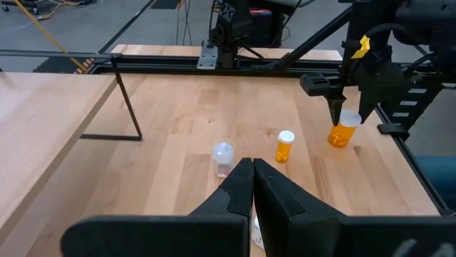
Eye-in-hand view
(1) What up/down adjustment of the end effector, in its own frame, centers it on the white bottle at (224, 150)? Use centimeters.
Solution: Down by 10.2 centimeters
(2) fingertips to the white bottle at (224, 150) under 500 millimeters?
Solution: Yes
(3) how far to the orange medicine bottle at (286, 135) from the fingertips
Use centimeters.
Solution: 29.6 centimeters
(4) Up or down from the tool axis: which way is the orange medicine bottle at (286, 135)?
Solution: Down
